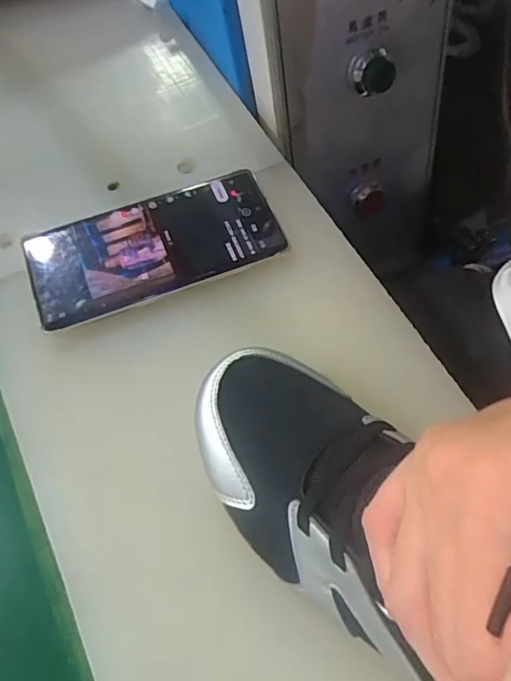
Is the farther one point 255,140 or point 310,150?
point 310,150

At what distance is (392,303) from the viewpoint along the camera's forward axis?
0.31 m

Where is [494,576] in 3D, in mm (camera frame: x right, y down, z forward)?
(56, 56, 116)

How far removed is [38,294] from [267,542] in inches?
7.89

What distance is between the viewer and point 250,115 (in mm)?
387

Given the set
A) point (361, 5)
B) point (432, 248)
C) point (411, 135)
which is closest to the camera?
point (361, 5)

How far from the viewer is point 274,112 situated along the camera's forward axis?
0.39 meters

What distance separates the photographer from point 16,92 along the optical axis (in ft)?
1.34

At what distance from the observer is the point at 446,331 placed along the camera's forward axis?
35.4 centimetres

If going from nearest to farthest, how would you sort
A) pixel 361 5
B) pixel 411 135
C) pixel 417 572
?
pixel 417 572 < pixel 361 5 < pixel 411 135

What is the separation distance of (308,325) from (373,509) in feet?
0.49

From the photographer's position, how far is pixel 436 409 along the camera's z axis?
276 mm

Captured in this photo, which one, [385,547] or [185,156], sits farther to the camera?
[185,156]

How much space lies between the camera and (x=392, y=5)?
14.29 inches

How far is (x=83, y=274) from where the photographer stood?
30.4 centimetres

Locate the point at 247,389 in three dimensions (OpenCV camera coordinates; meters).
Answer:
(-0.004, 0.024, 0.239)

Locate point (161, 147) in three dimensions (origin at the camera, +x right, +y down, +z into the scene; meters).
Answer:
(-0.070, -0.144, 0.365)

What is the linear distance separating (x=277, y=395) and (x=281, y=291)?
9.4cm

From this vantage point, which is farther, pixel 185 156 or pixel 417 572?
pixel 185 156

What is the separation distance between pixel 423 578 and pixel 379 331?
0.17 metres

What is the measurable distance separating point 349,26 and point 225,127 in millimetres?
115

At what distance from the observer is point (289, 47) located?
352 mm

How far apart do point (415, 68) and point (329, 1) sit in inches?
4.09
